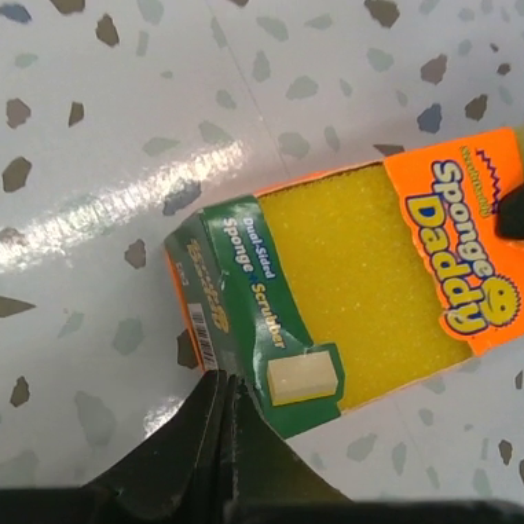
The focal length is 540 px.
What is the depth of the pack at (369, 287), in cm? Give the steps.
Actual span ≈ 6.8 cm
Edge pixels: (335, 173), (400, 386)
Apparent span = √((400 − 335)² + (386 − 173)²) = 223 px
Depth = focal length × actual span / apparent span = 540 × 6.8 / 223 = 16.5 cm
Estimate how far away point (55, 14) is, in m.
0.20
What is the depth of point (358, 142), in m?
0.25
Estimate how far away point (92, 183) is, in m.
0.20
